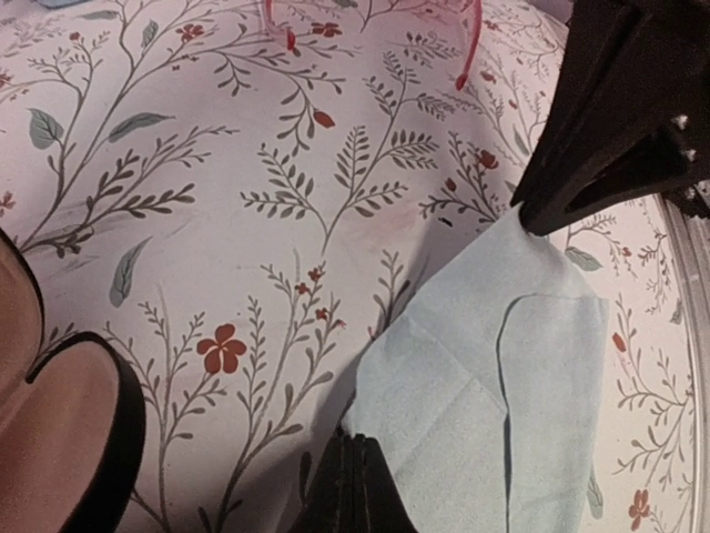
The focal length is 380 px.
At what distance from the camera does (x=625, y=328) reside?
0.149 meters

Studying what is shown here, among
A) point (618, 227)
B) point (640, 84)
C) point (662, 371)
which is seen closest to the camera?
point (640, 84)

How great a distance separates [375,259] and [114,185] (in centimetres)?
9.6

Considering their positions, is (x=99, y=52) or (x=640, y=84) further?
(x=99, y=52)

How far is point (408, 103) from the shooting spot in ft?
0.565

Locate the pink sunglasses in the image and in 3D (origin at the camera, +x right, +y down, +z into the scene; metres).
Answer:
(462, 81), at (0.064, -0.104, 0.197)

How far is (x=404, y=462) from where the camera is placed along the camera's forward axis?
10.0 cm

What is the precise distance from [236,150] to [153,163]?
0.032m

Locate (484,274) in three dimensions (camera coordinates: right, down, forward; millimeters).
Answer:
(49, 5, 133)

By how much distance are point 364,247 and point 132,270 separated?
77 millimetres

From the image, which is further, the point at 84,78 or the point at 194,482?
the point at 84,78

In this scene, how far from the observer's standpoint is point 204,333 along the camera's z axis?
102 mm

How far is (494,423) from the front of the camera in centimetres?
11.1

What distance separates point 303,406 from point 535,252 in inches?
4.19

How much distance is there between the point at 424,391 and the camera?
0.111 metres

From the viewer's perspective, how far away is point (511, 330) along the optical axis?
0.417 feet

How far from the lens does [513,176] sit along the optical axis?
0.170 metres

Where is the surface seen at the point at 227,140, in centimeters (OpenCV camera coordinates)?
(-4.7, -4.6, 13.4)
